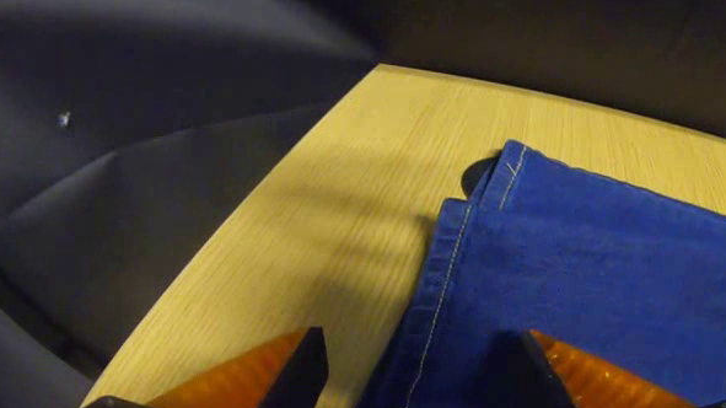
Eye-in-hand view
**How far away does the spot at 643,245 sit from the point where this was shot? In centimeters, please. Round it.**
19 centimeters

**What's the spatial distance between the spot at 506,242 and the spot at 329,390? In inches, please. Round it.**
5 inches

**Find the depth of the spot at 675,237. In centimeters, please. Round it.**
19 centimeters

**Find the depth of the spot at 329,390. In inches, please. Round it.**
7 inches

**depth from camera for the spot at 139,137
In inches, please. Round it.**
14 inches

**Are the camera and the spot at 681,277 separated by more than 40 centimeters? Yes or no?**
no

